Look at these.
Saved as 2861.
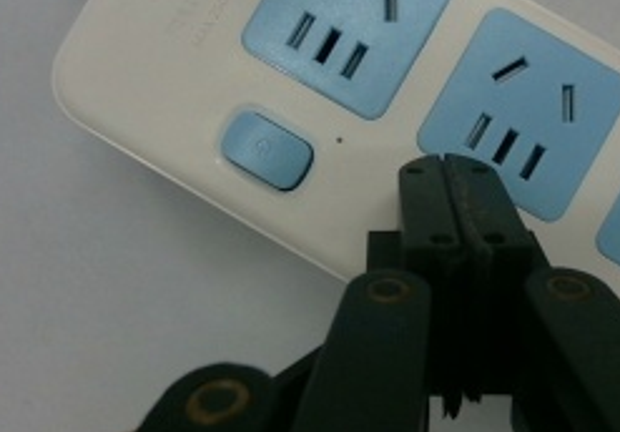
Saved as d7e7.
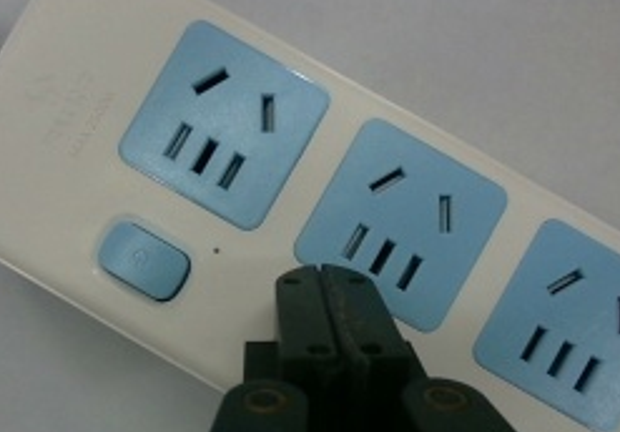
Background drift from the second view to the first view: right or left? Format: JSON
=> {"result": "right"}
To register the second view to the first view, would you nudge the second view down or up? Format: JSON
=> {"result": "up"}
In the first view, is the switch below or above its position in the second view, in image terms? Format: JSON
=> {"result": "above"}
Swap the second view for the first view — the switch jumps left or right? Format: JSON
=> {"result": "right"}
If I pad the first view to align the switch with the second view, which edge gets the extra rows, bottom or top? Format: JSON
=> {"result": "top"}
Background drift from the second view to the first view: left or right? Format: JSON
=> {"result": "right"}
